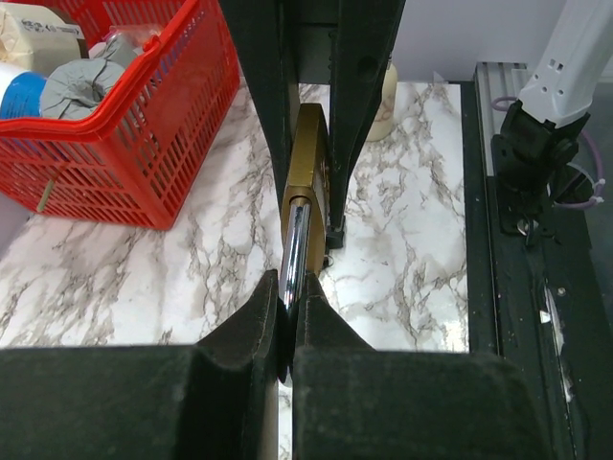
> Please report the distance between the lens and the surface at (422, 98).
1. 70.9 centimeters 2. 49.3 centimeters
1.
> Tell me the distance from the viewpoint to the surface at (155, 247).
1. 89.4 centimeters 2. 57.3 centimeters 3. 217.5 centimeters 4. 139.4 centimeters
2.
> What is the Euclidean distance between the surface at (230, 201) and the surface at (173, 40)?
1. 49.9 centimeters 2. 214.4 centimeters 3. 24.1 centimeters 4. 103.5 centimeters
3.
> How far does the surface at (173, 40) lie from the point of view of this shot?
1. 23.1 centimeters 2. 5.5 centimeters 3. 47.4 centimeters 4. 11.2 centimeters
3.
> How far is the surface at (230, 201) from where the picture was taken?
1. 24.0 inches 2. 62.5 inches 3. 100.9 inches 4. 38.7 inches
1.
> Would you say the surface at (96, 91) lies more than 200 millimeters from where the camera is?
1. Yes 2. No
1.
